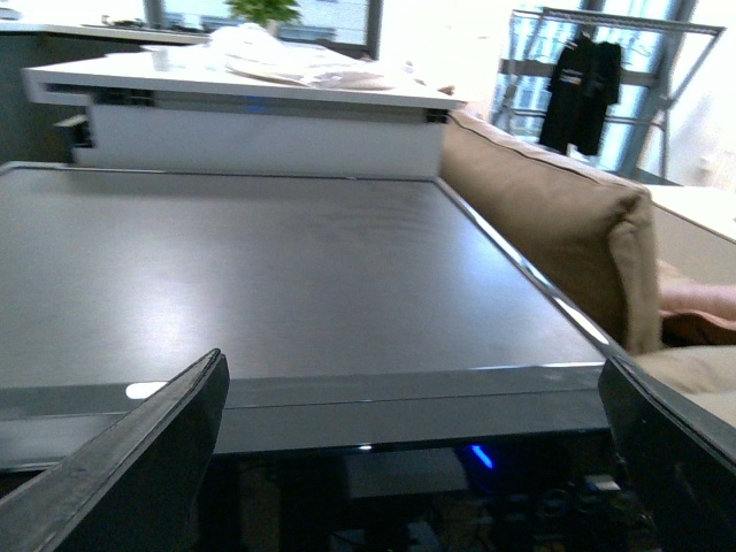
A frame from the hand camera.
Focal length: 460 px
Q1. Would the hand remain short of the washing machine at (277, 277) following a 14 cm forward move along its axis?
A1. Yes.

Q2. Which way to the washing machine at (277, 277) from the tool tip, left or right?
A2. left

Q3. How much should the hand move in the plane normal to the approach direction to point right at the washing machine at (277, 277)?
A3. Left: 8.8 cm / down: 13.0 cm.

